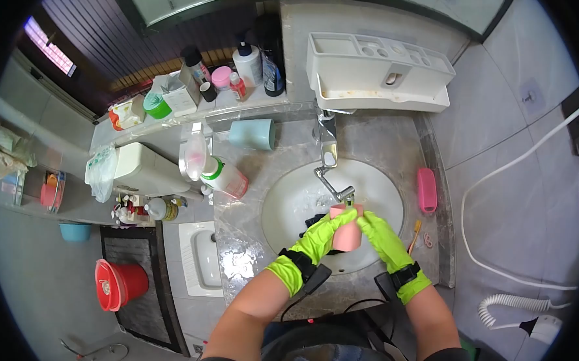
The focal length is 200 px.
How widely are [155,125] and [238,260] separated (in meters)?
0.446

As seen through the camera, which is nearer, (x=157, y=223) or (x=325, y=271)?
(x=325, y=271)

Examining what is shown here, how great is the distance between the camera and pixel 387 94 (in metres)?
0.341

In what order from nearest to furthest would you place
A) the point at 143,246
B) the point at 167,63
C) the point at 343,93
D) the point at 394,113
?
the point at 343,93 → the point at 394,113 → the point at 167,63 → the point at 143,246

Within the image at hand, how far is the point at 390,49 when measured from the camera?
0.854 ft

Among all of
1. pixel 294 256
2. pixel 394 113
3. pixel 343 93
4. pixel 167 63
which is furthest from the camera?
pixel 167 63

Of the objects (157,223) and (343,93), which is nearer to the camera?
(343,93)

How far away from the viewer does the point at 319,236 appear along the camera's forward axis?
40.8 cm

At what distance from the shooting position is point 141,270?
3.593ft

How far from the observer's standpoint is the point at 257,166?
0.506 meters

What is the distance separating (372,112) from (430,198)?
29.0cm

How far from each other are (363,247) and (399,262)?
0.622 feet

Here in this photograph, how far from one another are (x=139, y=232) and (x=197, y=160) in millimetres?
1471

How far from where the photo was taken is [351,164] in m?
0.597

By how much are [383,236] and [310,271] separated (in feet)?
0.555

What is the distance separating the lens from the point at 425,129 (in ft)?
1.536

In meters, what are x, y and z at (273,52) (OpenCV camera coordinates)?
(-0.037, -0.287, 0.380)

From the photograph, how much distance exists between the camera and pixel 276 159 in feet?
1.674

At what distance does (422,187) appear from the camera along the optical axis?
448 millimetres

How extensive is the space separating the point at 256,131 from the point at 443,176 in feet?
1.646

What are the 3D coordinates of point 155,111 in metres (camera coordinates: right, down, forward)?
(-0.377, -0.196, 0.448)

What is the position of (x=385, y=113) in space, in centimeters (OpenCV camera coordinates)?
(28.3, -19.9, 52.1)

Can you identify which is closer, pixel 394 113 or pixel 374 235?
pixel 374 235
